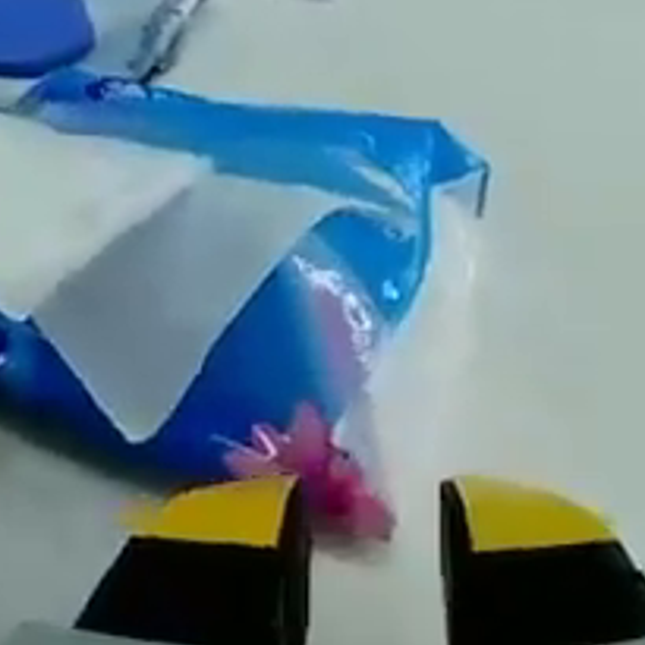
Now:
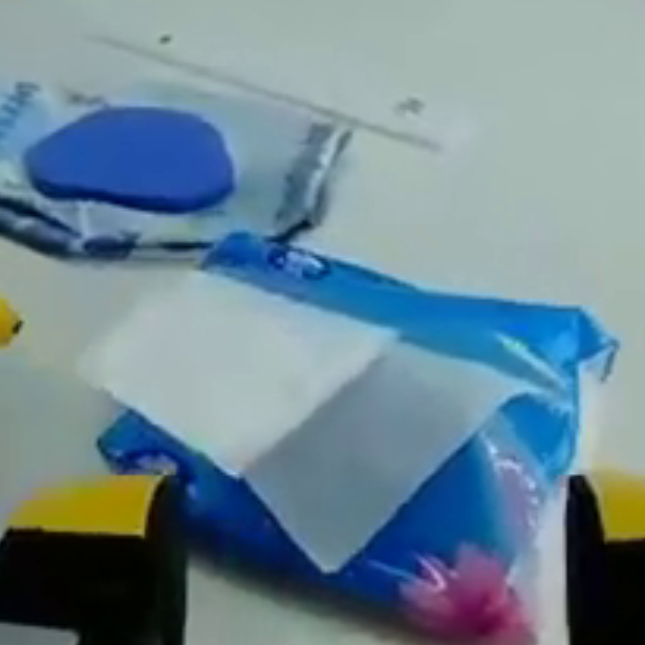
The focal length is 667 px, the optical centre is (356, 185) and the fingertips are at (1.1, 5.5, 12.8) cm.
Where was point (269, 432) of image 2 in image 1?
[56, 266]
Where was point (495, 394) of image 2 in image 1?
[314, 211]
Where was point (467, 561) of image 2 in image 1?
[300, 423]
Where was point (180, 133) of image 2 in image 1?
[44, 0]
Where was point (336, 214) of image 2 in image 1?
[190, 59]
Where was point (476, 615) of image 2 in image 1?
[319, 487]
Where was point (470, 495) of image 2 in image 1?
[286, 332]
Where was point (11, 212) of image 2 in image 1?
out of view
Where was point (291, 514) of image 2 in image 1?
[90, 369]
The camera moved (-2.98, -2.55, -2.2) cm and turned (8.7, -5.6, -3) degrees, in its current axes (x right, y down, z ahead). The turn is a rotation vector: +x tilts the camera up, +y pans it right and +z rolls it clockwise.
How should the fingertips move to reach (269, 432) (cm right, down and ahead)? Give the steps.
Match in image 1: (56, 266)
Lens distortion: too large to triangulate
Estimated depth ~ 14.8 cm
Right of the camera ~ -2.1 cm
Down from the camera ~ 5.8 cm
From the fingertips = (right, down, depth) - fingertips = (-2.1, 5.8, 14.8) - (1.1, 5.5, 12.8) = (-3.2, 0.3, 2.0) cm
Would closing now pinch that exact spot? no
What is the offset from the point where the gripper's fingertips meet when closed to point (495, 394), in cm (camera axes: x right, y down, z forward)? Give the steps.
Match in image 1: (314, 211)
Lens distortion: small
Without the rotation = (314, 211) rotated by (-8.7, 5.6, 3) degrees = (375, 313)
Disparity in x = 375 - 495 = -120 px
Pixels from centre = 375 - 356 = 19 px
Depth = (focal length * move right - pixels from centre * move ahead) / disparity = (667 * (-2.98) - 19 * (-2.2)) / (-120) = (-1987.66 - (-41.8)) / (-120) = -1945.86 / (-120) = 16.2 cm
Right of the camera ~ 3.5 cm
Down from the camera ~ 5.4 cm
From the fingertips = (right, down, depth) - fingertips = (3.5, 5.4, 16.2) - (1.1, 5.5, 12.8) = (2.4, -0.1, 3.4) cm
Would closing now pinch that exact spot? no
